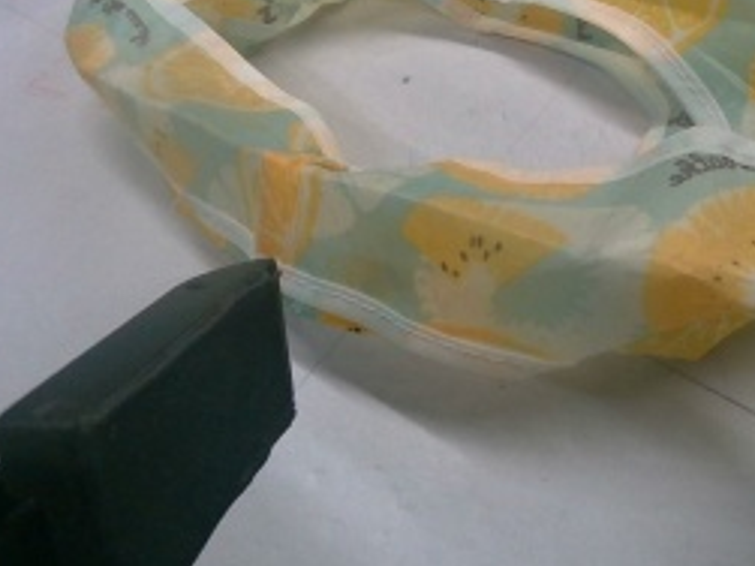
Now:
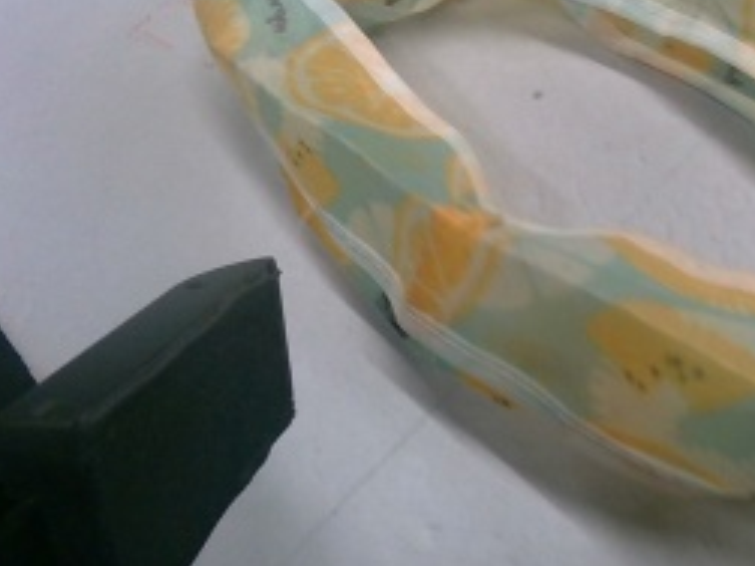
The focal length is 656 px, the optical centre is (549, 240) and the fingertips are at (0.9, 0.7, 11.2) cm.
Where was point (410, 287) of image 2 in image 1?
[258, 237]
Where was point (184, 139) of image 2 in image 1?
[78, 171]
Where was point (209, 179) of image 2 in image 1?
[101, 201]
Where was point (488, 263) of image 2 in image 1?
[313, 192]
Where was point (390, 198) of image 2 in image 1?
[230, 158]
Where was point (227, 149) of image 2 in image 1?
[117, 172]
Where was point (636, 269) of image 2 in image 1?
[452, 178]
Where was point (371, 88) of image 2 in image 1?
[227, 80]
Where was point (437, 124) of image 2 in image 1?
[287, 100]
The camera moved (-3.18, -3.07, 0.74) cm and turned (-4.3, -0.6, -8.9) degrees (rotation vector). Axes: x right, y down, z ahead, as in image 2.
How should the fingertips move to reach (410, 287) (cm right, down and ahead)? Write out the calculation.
In image 1: (258, 237)
Lens distortion: small
Without the rotation = (258, 237) rotated by (4.3, 0.6, 8.9) degrees = (272, 143)
Disparity in y = 143 − 287 = -144 px
Pixels from centre = 143 − 240 = -97 px
Depth = (focal length × move down − pixels from centre × move ahead) / disparity = (656 × (-3.07) − (-97) × 0.74) / (-144) = (-2013.92 − (-71.78)) / (-144) = -1942.14 / (-144) = 13.5 cm
Right of the camera = (x − centre x) × depth / focal length = (410 − 549) × 13.5 / 656 = -2.9 cm
Down from the camera = (y − centre y) × depth / focal length = (287 − 240) × 13.5 / 656 = 1.0 cm
Offset = (right, down, depth) − fingertips = (-2.9, 1.0, 13.5) − (0.9, 0.7, 11.2) = (-3.8, 0.3, 2.3) cm
Between the fingers? no
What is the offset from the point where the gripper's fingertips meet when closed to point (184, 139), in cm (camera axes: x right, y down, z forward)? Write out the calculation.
In image 1: (78, 171)
Lens distortion: small
Without the rotation = (78, 171) rotated by (4.3, 0.6, 8.9) degrees = (102, 49)
Disparity in y = 49 − 139 = -90 px
Pixels from centre = 49 − 240 = -191 px
Depth = (focal length × move down − pixels from centre × move ahead) / disparity = (656 × (-3.07) − (-191) × 0.74) / (-90) = (-2013.92 − (-141.34)) / (-90) = -1872.58 / (-90) = 20.8 cm
Right of the camera = (x − centre x) × depth / focal length = (184 − 549) × 20.8 / 656 = -11.6 cm
Down from the camera = (y − centre y) × depth / focal length = (139 − 240) × 20.8 / 656 = -3.2 cm
Offset = (right, down, depth) − fingertips = (-11.6, -3.2, 20.8) − (0.9, 0.7, 11.2) = (-12.5, -3.9, 9.6) cm
Between the fingers? no
